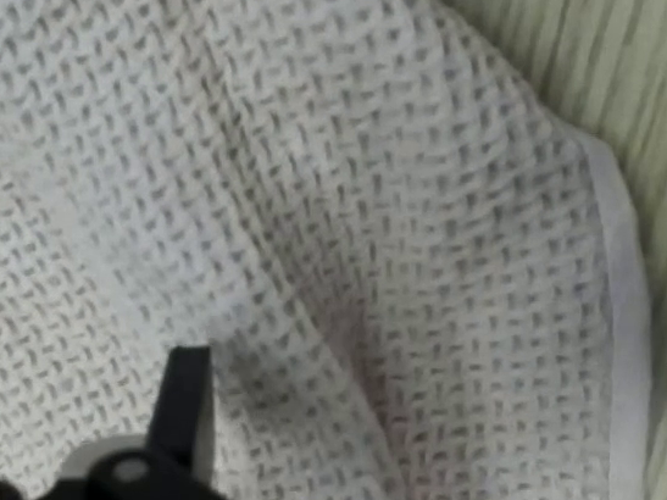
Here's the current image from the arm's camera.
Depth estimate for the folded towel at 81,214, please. approximately 16 cm
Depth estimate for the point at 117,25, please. approximately 15 cm
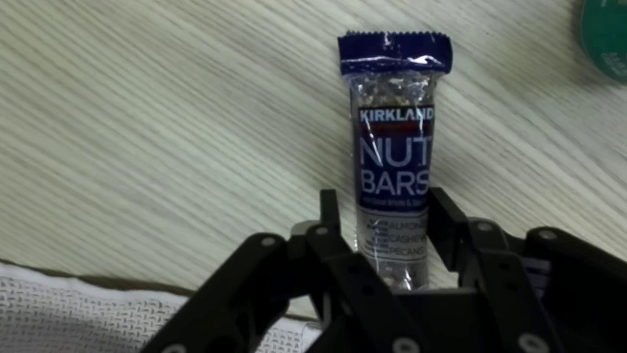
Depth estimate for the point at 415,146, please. approximately 14 cm
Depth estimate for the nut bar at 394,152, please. approximately 14 cm
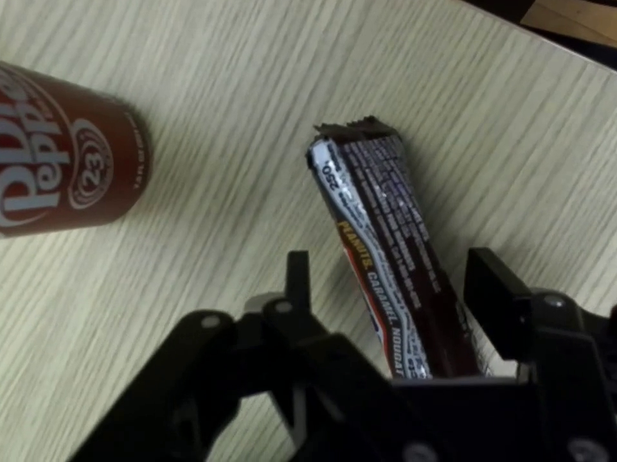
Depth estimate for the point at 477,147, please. approximately 17 cm
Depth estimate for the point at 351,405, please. approximately 8 cm
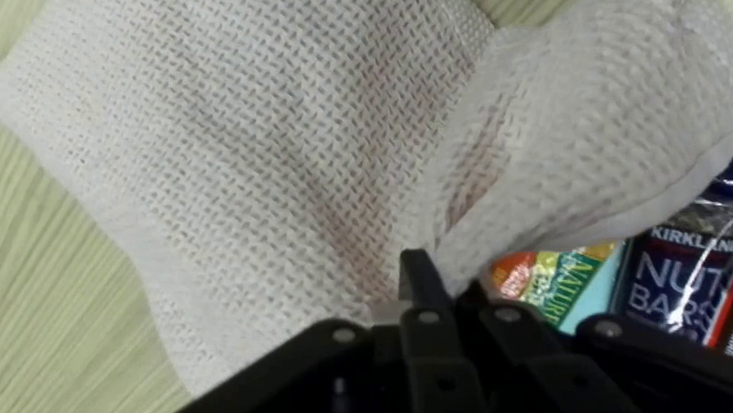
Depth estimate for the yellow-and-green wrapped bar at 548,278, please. approximately 25 cm
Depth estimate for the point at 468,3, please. approximately 25 cm
